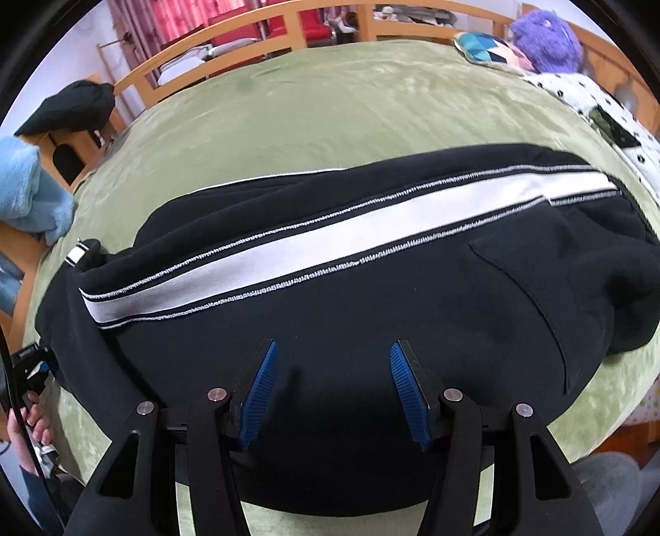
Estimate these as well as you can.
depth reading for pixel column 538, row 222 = 16.9 cm.
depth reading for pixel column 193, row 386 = 14.5 cm.
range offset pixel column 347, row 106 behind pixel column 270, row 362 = 25.5 cm.
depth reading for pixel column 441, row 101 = 34.6 cm.
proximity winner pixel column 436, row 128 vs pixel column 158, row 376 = Pixel column 158, row 376.
